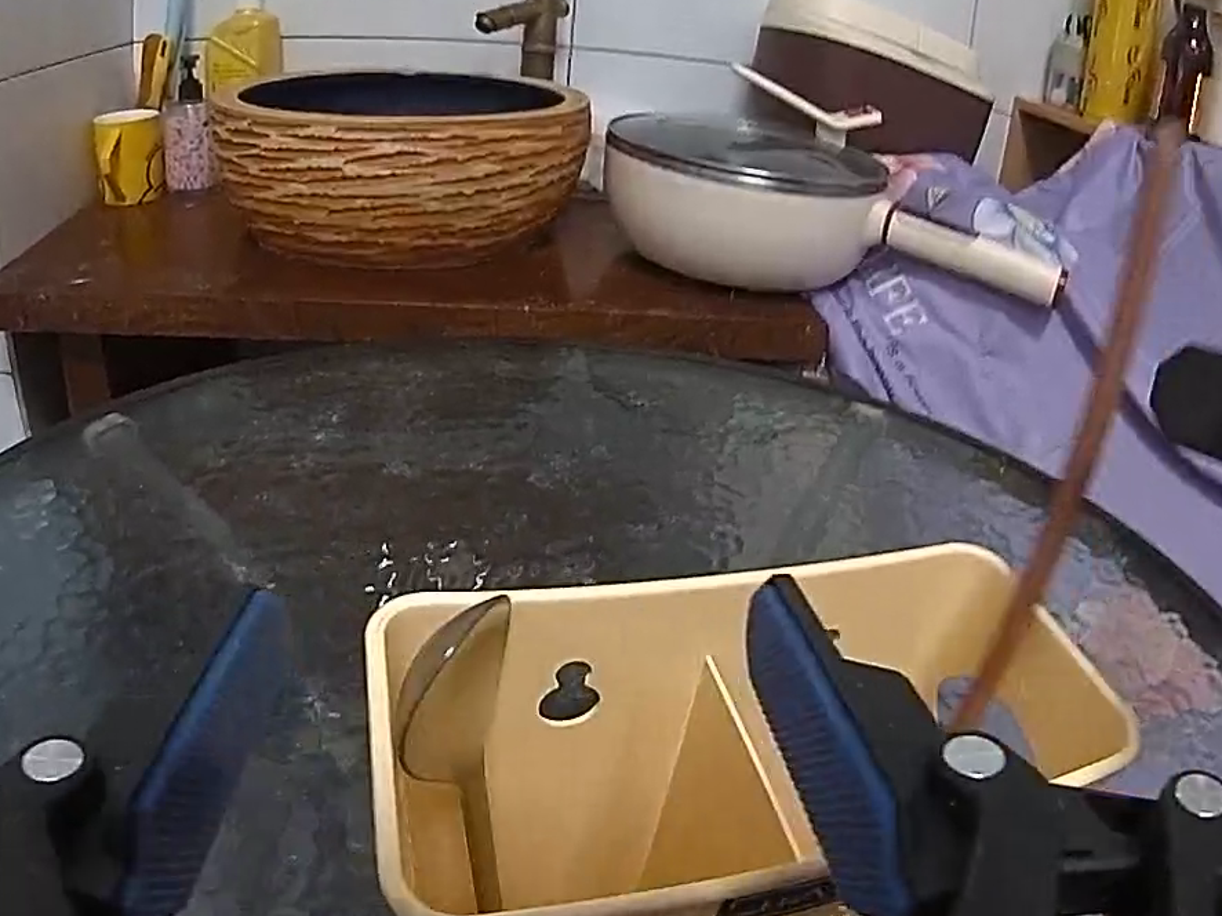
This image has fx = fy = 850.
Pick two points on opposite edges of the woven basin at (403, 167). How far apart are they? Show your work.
True span ≈ 34.8 cm
Opposite edges: (214, 168), (581, 168)
Span in the image = 581 - 214 = 367 px
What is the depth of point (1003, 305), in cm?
68.3
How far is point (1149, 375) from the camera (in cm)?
62.4
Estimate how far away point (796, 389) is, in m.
0.608
